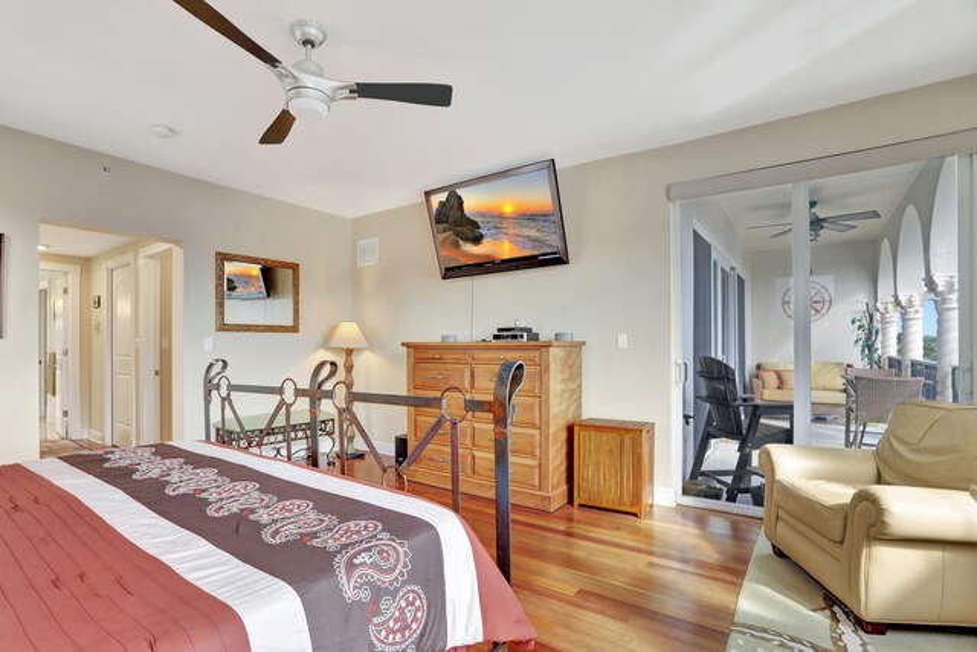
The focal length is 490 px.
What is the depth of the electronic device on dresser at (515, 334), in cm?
377.3
